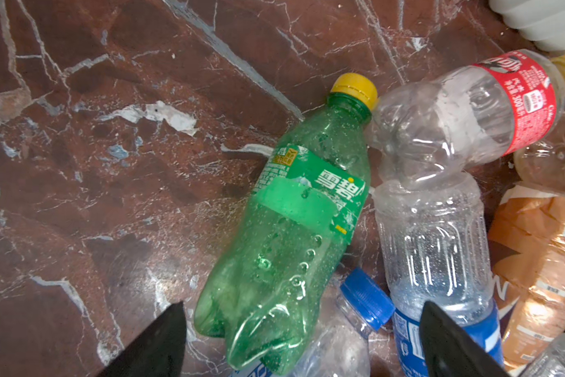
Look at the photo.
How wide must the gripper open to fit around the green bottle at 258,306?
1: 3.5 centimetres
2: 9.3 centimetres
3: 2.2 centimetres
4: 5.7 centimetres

4

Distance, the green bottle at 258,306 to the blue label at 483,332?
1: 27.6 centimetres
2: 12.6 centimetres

2

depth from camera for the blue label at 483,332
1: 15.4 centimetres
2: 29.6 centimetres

1

